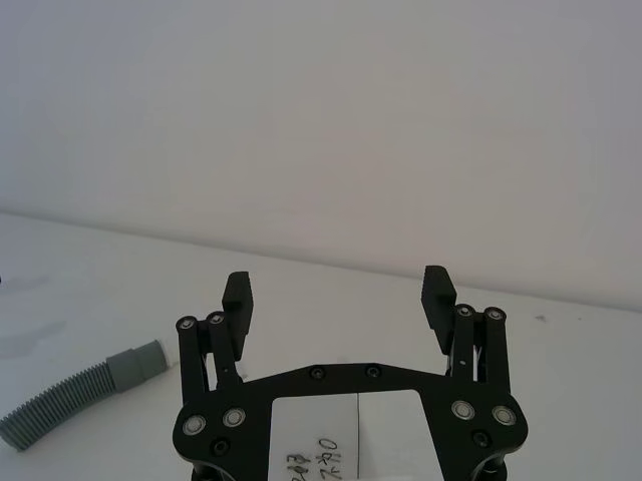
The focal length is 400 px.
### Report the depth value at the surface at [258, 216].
50.4 cm

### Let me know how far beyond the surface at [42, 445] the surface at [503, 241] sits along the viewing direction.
17.8 cm

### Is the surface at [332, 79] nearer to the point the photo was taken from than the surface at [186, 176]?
yes

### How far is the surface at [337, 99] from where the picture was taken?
41.1 cm

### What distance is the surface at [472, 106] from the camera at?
38.7 cm

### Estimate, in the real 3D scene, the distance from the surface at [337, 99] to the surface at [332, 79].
2.0 cm

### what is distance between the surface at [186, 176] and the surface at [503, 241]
39.3 cm

